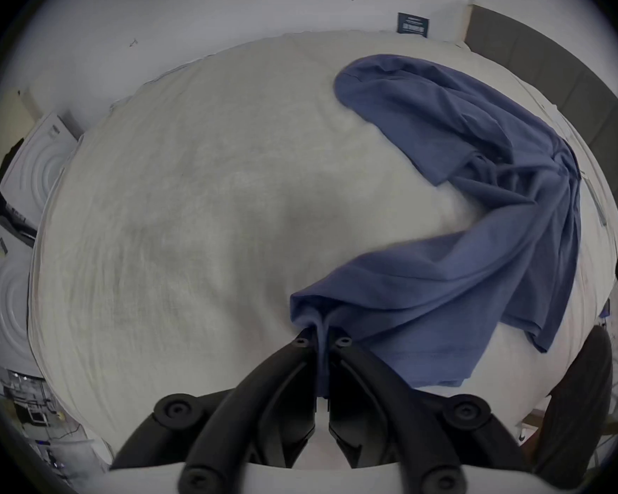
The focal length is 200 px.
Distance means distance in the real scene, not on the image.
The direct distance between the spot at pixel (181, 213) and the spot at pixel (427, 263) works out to 19.3 centimetres.
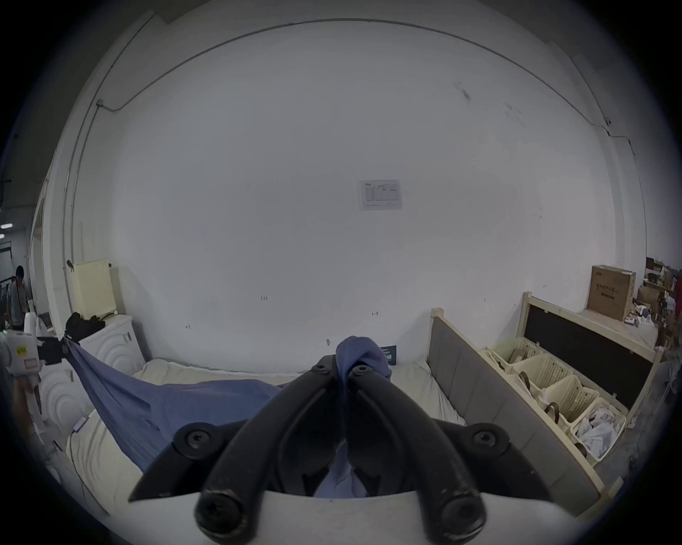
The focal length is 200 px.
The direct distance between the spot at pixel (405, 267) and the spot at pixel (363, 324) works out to 38.7 centimetres.
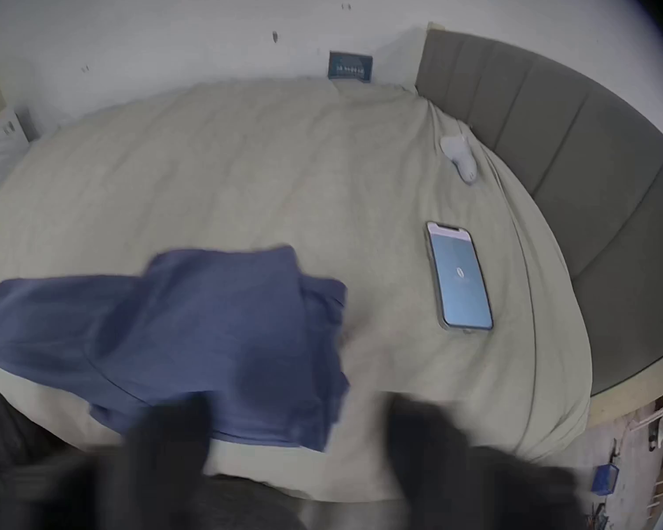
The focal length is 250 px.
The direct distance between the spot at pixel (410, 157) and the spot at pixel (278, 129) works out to 25.4 centimetres.
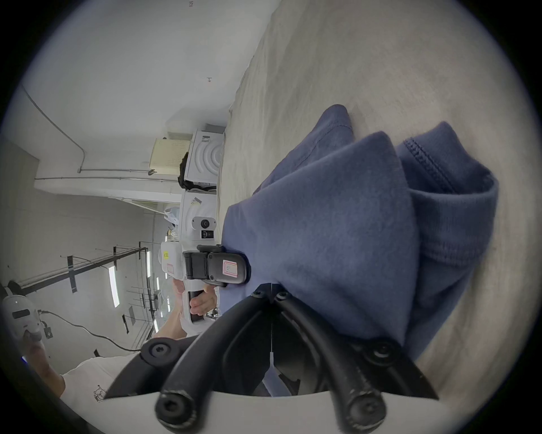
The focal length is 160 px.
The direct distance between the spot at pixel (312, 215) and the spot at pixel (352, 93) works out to 8.1 centimetres.
